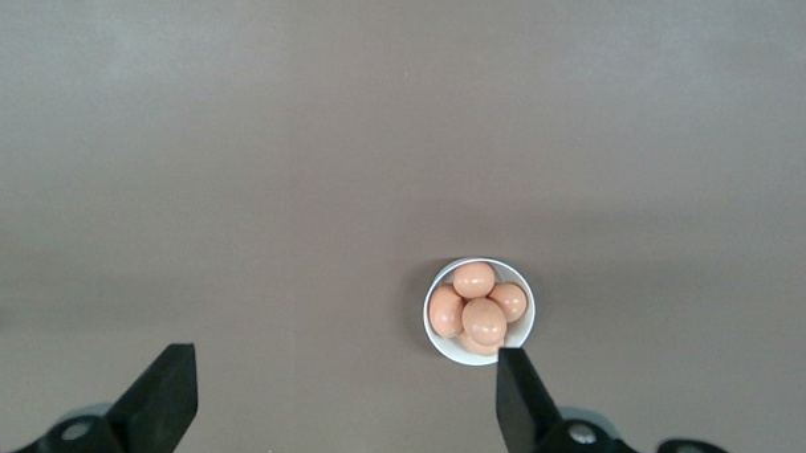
Question: lateral offset of the white bowl at pixel <518, 331> from the end effector's fingertips. Answer in mm. Use signs: + is left.
Answer: -158

Question: After going 200 mm forward, am I still short of the white bowl at pixel <518, 331>?
Answer: yep

Question: Compute the distance between the fingertips and the orange-brown egg at pixel <507, 294>. Answer in mm.
Answer: 411

